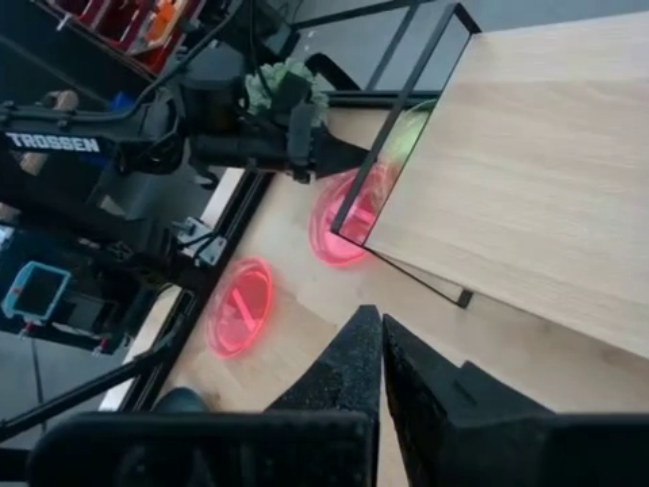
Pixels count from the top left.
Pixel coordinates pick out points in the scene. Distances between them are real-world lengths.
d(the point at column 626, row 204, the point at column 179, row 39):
3168 millimeters
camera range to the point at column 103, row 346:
2817 millimeters
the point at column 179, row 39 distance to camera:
2884 millimeters
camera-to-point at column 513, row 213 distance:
265 millimeters
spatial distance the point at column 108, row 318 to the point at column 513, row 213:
2989 millimeters
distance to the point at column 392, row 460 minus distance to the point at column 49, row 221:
-166 millimeters
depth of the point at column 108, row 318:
2808 millimeters
